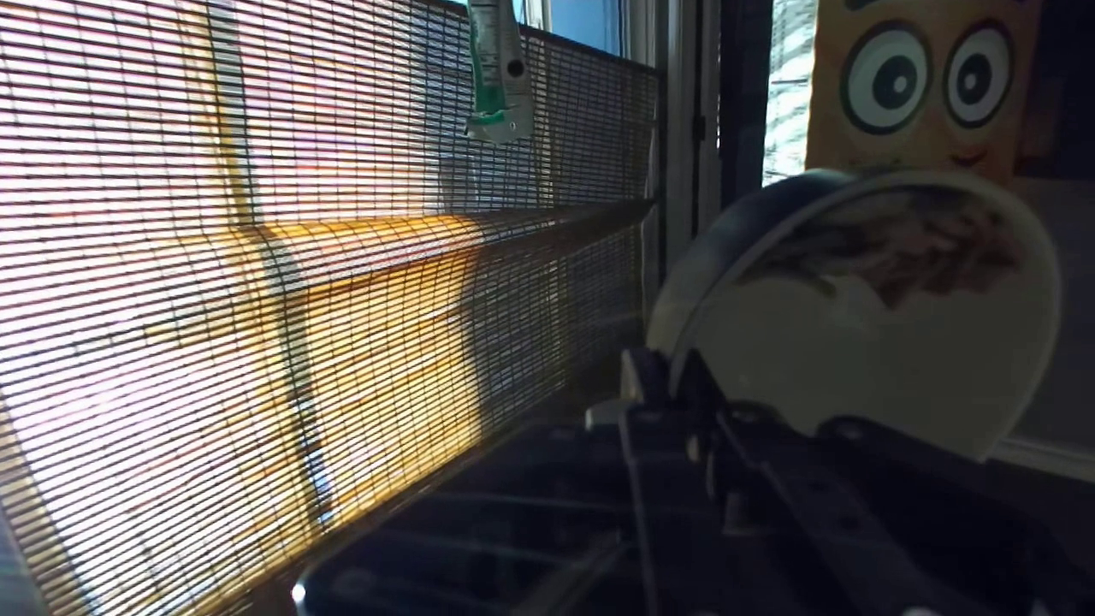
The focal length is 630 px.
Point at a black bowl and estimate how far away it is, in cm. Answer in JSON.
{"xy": [855, 358], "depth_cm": 20.9}
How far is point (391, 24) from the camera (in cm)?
137.8
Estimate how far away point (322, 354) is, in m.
1.334
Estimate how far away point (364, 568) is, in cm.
8.6
